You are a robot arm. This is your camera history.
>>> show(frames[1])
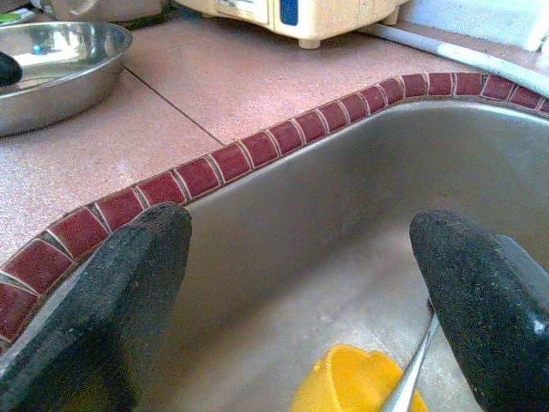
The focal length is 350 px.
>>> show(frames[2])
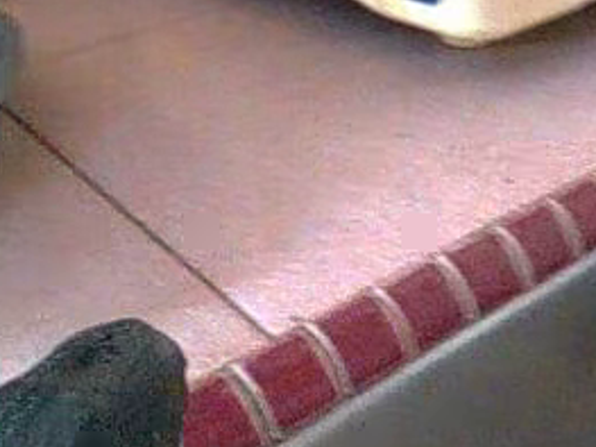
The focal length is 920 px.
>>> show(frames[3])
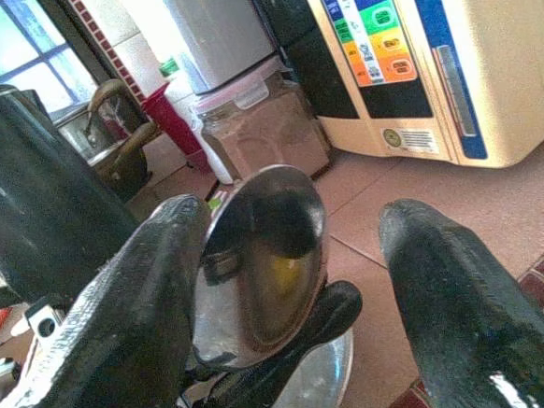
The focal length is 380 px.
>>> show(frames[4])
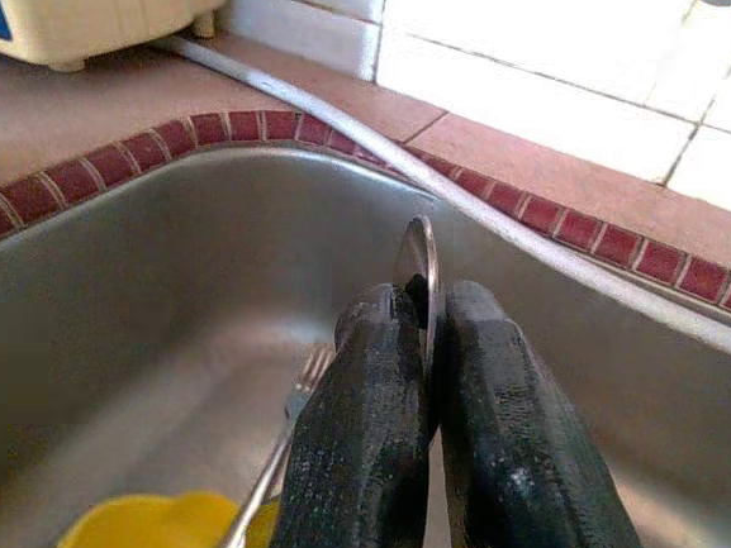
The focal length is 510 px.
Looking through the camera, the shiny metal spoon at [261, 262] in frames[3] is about 126 mm away.
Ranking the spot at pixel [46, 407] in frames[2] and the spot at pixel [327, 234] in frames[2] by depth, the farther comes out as the spot at pixel [327, 234] in frames[2].
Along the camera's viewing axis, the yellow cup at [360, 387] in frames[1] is 202 mm out.
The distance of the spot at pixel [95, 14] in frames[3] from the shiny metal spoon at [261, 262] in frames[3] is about 695 mm.
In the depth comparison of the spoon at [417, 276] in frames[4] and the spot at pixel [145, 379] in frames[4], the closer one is the spoon at [417, 276] in frames[4].
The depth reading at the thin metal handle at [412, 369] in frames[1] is 244 mm.
